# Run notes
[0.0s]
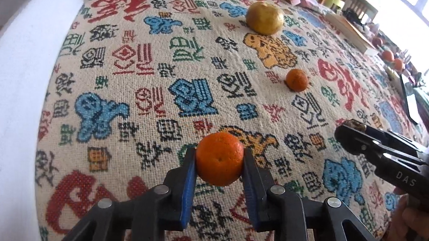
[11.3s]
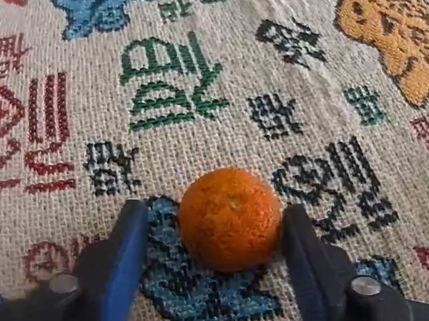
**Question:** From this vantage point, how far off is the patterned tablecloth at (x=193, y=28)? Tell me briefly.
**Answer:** Its depth is about 0.188m.

